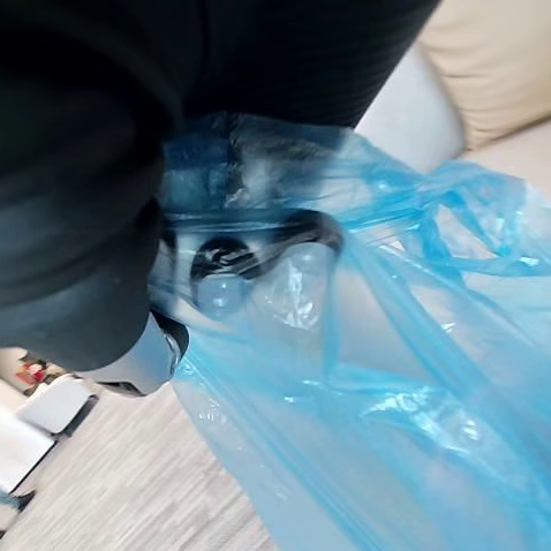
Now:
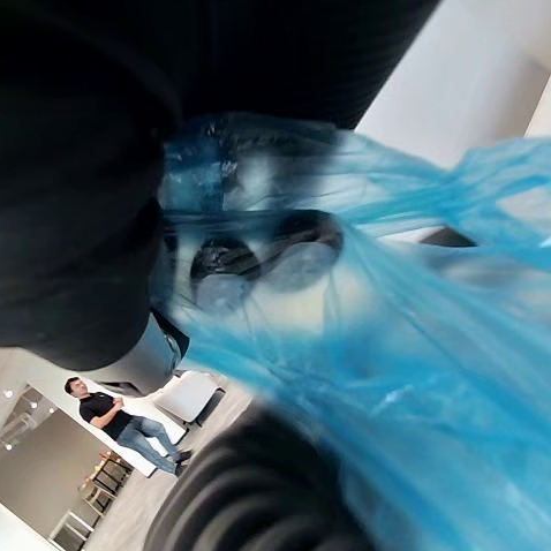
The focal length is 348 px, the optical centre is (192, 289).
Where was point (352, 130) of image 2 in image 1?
on the gripper
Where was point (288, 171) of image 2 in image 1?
on the gripper
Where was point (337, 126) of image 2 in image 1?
on the gripper
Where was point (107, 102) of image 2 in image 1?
on the gripper
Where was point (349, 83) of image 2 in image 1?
on the gripper
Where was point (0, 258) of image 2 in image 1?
on the gripper
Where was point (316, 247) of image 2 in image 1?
on the gripper
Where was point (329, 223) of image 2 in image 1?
on the gripper
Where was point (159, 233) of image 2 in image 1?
on the gripper
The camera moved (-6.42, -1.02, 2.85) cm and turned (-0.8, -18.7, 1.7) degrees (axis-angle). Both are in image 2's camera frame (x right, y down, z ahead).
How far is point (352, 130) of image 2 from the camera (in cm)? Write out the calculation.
Same point in image 1: it moves with the camera, so can't triangulate
Depth by eye: about 7.5 cm
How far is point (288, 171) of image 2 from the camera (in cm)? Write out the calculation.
Same point in image 1: it moves with the camera, so can't triangulate
Depth by eye: about 8.2 cm
